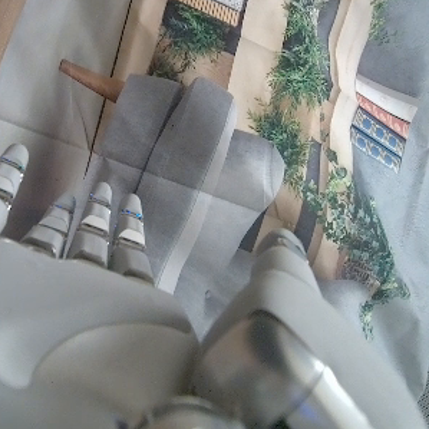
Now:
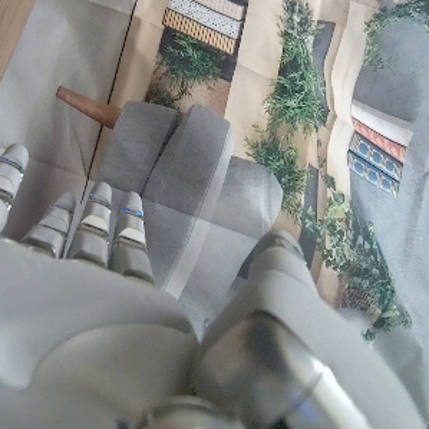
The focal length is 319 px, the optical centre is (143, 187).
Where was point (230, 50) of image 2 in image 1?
[234, 23]
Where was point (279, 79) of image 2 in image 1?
[283, 52]
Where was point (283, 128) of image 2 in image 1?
[286, 102]
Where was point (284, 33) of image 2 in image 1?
[289, 6]
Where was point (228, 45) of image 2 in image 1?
[233, 17]
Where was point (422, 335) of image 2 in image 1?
[419, 306]
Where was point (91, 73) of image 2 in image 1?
[93, 46]
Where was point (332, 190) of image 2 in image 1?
[334, 164]
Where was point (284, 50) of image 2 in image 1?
[289, 23]
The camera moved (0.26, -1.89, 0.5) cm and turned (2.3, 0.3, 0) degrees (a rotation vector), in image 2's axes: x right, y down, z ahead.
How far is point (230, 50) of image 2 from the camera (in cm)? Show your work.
Same point in image 1: (234, 23)
Lens distortion: small, but non-square pixels can throw off triangulation
Estimated depth ≈ 52.6 cm
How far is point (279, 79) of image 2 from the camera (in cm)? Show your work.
Same point in image 1: (283, 52)
Lens distortion: small, but non-square pixels can throw off triangulation
Estimated depth ≈ 53.9 cm
